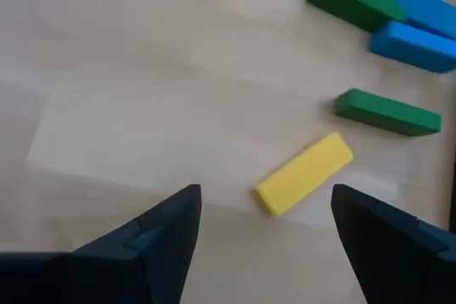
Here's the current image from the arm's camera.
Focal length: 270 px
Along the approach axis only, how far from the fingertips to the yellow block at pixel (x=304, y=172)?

8.0 centimetres

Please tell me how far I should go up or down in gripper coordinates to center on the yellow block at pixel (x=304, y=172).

2.7 centimetres down

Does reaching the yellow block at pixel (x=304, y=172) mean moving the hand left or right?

right

